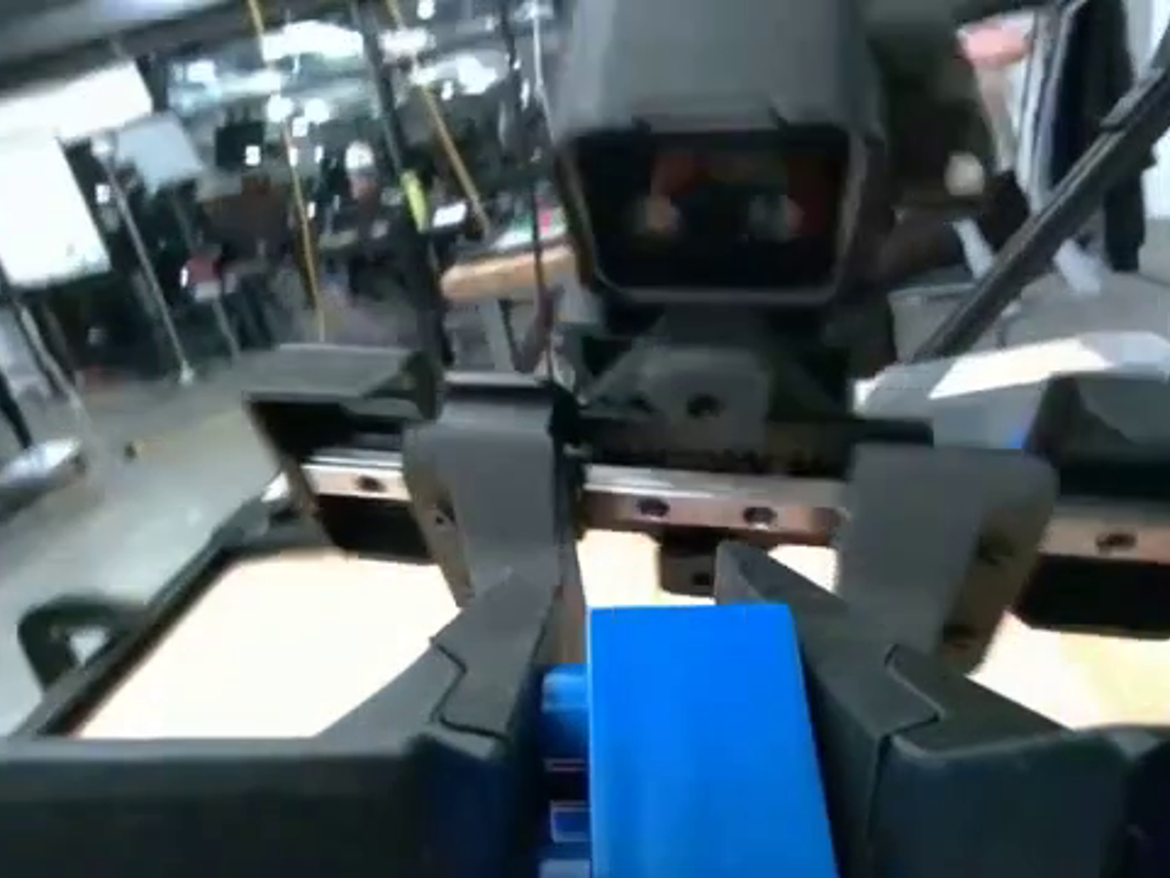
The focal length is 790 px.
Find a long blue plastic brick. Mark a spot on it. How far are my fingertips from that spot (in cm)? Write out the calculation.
Where the fingertips would meet: at (633, 583), depth: about 11.0 cm
Long blue plastic brick: at (693, 732), depth: about 6.7 cm
Ahead = object depth - fingertip depth = 6.7 - 11.0 = -4.3 cm
Right of the fingertips: about 0.1 cm
Down from the fingertips: about 0.6 cm
Straight-line distance = sqrt(ahead^2 + right^2 + down^2) = sqrt((-4.3)^2 + 0.1^2 + 0.6^2) = 4.3 cm
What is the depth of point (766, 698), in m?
0.07
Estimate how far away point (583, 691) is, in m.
0.07
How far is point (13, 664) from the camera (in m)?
2.41
